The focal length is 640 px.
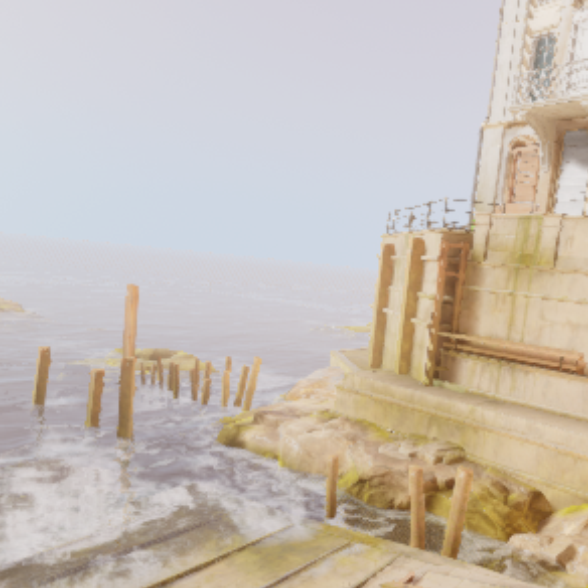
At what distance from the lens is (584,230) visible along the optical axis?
17839 millimetres

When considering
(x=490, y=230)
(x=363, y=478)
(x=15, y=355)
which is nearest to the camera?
(x=363, y=478)

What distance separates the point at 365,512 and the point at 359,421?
11.9 ft

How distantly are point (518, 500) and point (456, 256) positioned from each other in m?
8.38

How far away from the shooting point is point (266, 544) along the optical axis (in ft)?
47.3

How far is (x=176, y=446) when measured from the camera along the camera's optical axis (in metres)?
24.6

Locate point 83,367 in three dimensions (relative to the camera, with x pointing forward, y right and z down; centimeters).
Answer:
(3498, -1092, 411)

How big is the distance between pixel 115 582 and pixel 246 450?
9142mm

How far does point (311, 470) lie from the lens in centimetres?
1928

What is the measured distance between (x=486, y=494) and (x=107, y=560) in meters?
9.14

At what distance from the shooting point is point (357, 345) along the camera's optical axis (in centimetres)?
6044

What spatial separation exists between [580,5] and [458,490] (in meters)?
18.7

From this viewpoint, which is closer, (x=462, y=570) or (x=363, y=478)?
(x=462, y=570)

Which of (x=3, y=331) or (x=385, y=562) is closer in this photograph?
(x=385, y=562)

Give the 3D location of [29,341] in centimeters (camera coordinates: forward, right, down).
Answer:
(4658, -1812, 362)

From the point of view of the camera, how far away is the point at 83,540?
47.5 feet

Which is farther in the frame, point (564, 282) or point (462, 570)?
point (564, 282)

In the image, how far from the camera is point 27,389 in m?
32.1

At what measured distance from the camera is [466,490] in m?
13.9

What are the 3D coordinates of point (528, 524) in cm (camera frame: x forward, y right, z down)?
(1535, 599, 589)

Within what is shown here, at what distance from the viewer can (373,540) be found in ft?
47.7

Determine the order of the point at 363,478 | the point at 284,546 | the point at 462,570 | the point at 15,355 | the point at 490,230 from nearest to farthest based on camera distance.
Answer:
the point at 462,570
the point at 284,546
the point at 363,478
the point at 490,230
the point at 15,355

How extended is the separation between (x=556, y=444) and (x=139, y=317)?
56.6 m
